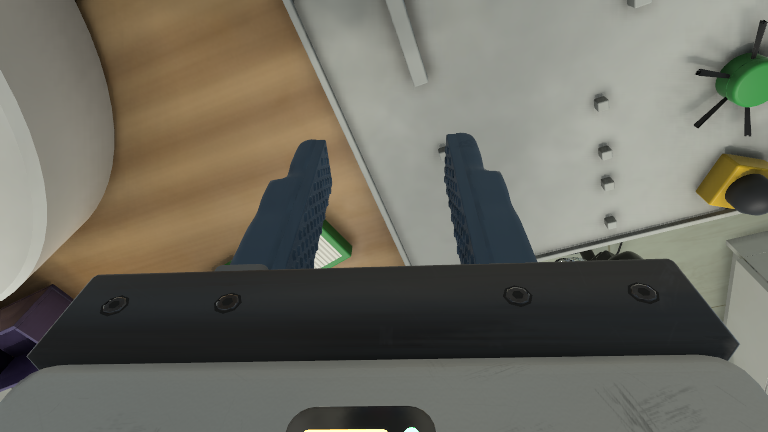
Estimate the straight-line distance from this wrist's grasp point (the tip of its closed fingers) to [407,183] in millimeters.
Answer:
107

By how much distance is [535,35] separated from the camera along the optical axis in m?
0.21

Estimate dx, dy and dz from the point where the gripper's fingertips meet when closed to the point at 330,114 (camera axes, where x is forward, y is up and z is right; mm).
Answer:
(87, 39, -33)

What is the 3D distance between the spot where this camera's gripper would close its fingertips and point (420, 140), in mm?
94

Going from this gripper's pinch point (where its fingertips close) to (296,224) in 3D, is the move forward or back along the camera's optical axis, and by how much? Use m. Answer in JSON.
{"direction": "back", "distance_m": 0.048}

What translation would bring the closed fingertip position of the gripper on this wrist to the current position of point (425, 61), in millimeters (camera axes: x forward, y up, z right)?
(61, 61, 21)

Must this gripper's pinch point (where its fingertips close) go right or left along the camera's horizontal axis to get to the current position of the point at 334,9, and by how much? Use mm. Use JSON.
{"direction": "left", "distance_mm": 26}

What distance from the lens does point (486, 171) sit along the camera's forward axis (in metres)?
0.13

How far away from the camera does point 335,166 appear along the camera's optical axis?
0.27 metres

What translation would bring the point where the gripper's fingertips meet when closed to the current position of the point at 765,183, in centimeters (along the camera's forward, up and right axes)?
(6.9, -0.4, 21.1)

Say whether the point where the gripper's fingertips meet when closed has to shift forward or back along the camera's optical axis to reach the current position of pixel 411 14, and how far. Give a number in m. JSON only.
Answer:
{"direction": "forward", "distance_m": 0.048}

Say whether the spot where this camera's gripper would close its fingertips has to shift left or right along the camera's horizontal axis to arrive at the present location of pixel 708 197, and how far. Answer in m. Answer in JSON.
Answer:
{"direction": "right", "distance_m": 0.197}

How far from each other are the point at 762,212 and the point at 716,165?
0.04 metres

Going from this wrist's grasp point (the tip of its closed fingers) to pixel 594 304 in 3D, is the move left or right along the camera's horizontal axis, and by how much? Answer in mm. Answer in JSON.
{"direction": "right", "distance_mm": 33}

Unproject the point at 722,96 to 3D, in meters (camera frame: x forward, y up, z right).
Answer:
(0.227, 0.065, 0.185)

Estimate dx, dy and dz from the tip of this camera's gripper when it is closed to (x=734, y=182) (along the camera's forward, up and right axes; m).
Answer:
(0.080, -0.003, 0.203)

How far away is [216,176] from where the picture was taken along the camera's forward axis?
10.91 inches

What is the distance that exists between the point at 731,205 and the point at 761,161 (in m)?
0.03

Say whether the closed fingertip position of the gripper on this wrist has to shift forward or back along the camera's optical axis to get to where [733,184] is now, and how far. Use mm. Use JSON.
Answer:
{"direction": "forward", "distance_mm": 80}

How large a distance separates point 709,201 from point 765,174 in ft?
0.10
